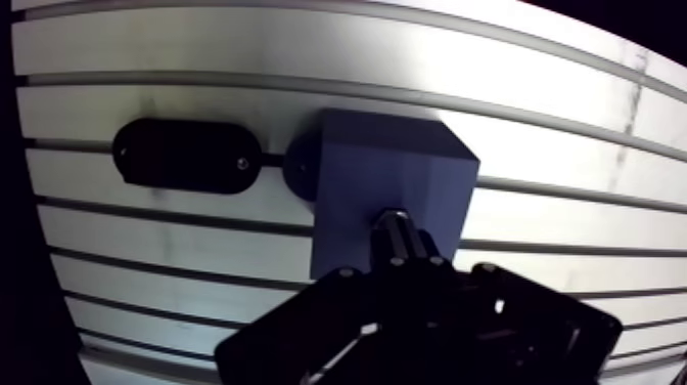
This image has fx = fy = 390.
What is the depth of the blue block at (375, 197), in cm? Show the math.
True span ≈ 7.4 cm
Endpoints: (317, 193), (469, 205)
Span in pixels = √((469 − 317)² + (205 − 193)²) = 152 px
Distance = focal length × true span ÷ span in pixels = 390 × 7.4 ÷ 152 = 19.0 cm
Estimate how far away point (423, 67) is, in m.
0.221
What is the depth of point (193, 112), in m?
0.234
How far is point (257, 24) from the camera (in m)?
0.211
